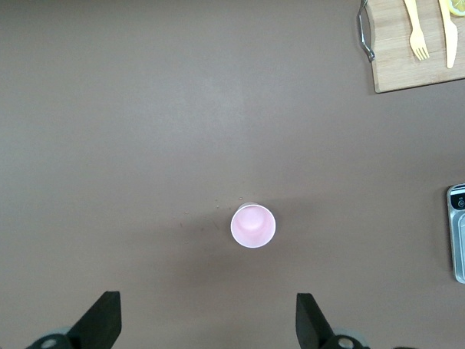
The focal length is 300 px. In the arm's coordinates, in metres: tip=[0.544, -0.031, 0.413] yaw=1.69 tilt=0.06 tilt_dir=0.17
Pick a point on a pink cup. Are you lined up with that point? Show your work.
Pink cup: pixel (252, 222)
Spot straight below the gripper: (222, 188)
Error right in the image ~ 0.057 m
Error up in the image ~ -0.068 m
Image right, in the arm's axes = (cos(yaw), sin(yaw)) = (cos(1.69), sin(1.69)) = (-0.119, 0.993)
Image up, in the arm's axes = (-sin(yaw), cos(yaw)) = (-0.993, -0.119)
Move = error right * image right + error up * image up = 0.057 * (-0.119, 0.993) + (-0.068) * (-0.993, -0.119) = (0.061, 0.065) m
New position = tip + move = (0.544, -0.031) + (0.061, 0.065) = (0.605, 0.034) m
Distance to move = sqrt(0.061**2 + 0.065**2) = 0.089 m
Lined up (within 0.02 m)? 0.089 >= 0.02, so no
